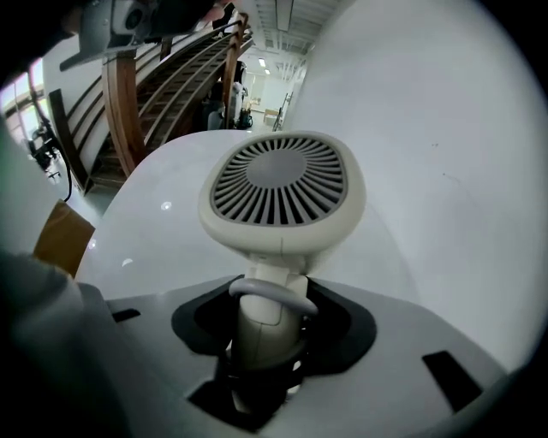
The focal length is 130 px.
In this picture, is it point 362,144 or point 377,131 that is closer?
point 377,131

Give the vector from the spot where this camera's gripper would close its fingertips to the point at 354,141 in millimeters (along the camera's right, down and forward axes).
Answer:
(319, -355, 319)

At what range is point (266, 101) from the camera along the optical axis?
373.8cm

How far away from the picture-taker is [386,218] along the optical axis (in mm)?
269

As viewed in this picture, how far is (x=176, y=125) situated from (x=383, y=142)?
1827 mm

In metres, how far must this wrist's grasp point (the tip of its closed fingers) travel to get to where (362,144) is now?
0.53

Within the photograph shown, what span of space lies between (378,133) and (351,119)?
0.22 m

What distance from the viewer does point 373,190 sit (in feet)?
1.05

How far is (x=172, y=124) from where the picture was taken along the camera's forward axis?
102.8 centimetres

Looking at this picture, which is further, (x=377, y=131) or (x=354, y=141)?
(x=354, y=141)

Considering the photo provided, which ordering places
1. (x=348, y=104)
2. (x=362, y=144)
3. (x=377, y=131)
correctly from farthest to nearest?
(x=348, y=104) → (x=362, y=144) → (x=377, y=131)

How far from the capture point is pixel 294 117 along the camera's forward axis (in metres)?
1.66

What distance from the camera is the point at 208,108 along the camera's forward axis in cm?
142.9

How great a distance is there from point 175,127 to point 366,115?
1.73 meters

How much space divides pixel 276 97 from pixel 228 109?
103.49 inches

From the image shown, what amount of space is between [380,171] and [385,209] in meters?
0.11

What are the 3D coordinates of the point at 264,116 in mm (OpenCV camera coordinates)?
(-405, -3609, 3949)

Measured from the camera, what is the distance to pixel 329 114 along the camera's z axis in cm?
65.3

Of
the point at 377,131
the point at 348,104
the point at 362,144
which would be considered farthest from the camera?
the point at 348,104

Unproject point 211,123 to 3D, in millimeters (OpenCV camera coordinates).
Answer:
(-1000, -1459, 1632)

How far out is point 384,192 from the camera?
0.923 ft

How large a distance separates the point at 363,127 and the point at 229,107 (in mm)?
2706

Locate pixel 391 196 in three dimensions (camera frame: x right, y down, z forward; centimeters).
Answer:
(29.1, -5.3, 25.8)

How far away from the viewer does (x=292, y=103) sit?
2.19 m
